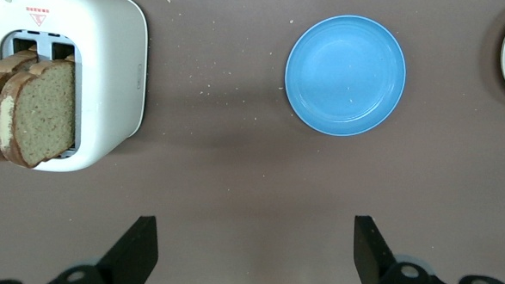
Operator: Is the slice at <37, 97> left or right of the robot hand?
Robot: Left!
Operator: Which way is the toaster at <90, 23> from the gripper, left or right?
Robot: left
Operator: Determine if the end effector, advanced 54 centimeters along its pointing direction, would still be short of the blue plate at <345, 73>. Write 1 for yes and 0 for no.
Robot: 0
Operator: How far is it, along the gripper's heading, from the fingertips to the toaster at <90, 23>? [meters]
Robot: About 0.222 meters, forward only.
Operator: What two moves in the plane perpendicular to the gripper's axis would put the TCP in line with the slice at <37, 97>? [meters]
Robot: In the gripper's own frame, pointing the fingers straight at the slice at <37, 97> calls for a shift of 0.239 meters left and 0.045 meters up.
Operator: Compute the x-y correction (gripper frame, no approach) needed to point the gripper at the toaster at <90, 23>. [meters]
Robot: It's 0.202 meters left and 0.126 meters up in the gripper's frame.
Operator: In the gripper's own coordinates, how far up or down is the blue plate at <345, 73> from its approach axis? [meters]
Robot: Go 0.065 meters up.
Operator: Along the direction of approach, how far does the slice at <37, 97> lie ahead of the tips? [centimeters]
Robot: Roughly 18.1 centimeters.
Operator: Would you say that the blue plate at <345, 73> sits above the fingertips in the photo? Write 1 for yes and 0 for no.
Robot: 1.
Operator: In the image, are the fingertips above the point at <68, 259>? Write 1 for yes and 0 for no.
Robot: 1.
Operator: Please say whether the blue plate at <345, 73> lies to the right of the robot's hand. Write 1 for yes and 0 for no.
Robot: 1
